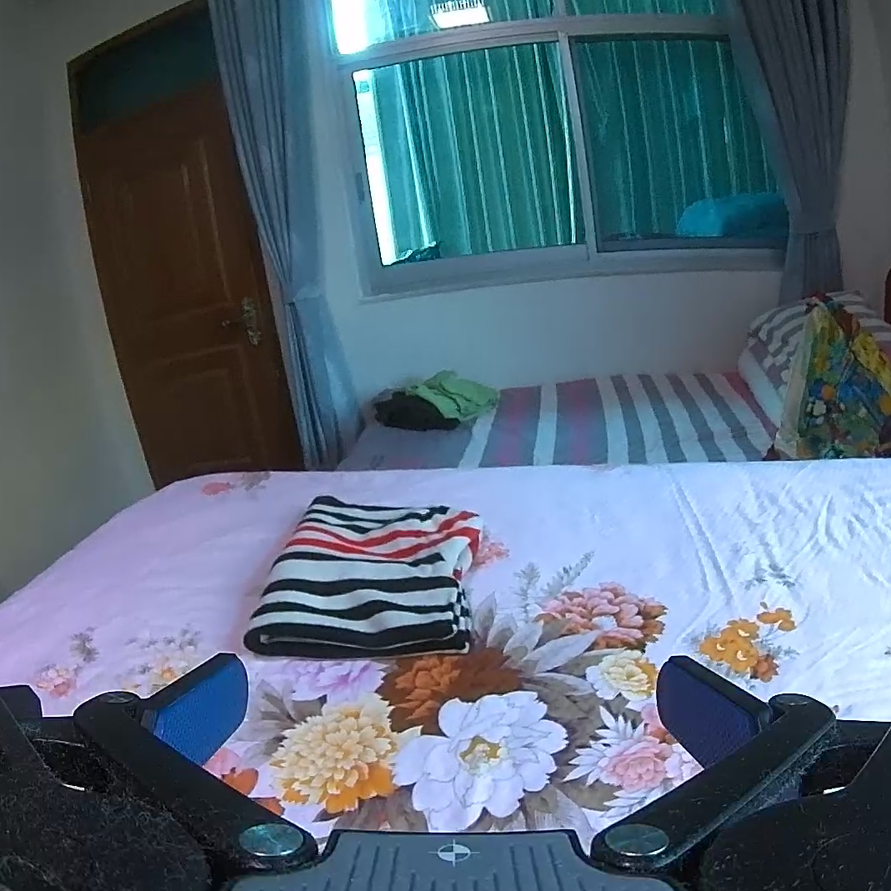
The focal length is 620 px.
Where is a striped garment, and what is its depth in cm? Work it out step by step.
Position in the image: (360, 579)
Opposite edges: (270, 573), (464, 591)
Span in pixels = sqrt((464 - 270)**2 + (591 - 573)**2) = 195 px
Real span ~ 14.0 cm
Depth = focal length * real span / span in pixels = 620 * 14.0 / 195 = 44.5 cm
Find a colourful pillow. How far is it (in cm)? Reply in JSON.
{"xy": [846, 406], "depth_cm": 145.2}
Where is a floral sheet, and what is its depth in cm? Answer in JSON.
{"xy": [869, 587], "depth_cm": 43.2}
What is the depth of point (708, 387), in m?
2.043
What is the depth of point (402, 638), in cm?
38.5
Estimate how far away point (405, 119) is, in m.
2.086
